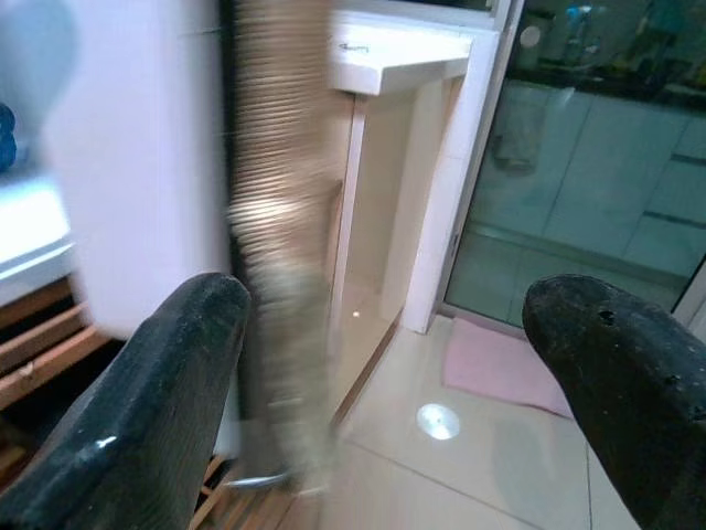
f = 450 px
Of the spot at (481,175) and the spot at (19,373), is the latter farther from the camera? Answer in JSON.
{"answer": false}
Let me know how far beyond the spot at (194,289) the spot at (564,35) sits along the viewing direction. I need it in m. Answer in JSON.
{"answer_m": 0.961}
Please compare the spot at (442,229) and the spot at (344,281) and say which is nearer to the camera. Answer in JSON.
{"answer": "spot at (344,281)"}
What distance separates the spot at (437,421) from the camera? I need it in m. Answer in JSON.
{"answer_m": 1.083}
